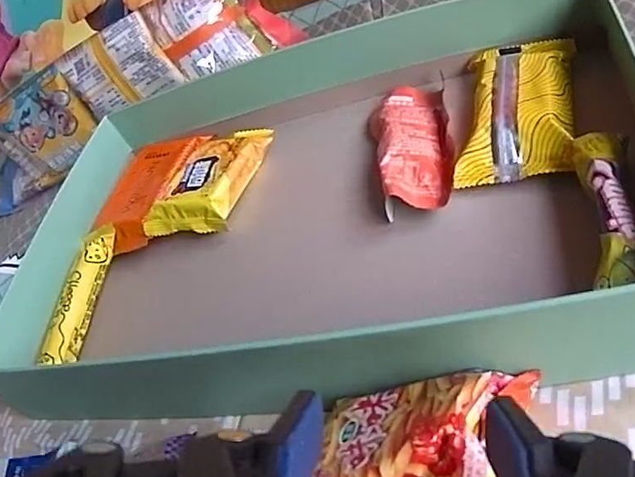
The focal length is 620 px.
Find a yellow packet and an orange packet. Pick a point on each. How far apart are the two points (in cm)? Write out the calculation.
Yellow packet: at (519, 138), depth: about 31.5 cm
Orange packet: at (408, 128), depth: about 35.6 cm
Offset across the image: about 5.9 cm
Depth offset = 35.6 - 31.5 = 4.1 cm
Straight-line distance = sqrt(offset across the image^2 + depth offset^2) = sqrt(5.9^2 + 4.1^2) = 7.2 cm
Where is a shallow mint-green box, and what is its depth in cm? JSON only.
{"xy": [222, 323], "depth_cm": 32.9}
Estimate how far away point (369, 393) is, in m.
0.259
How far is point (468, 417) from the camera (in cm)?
20.2
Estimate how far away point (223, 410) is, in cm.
28.6
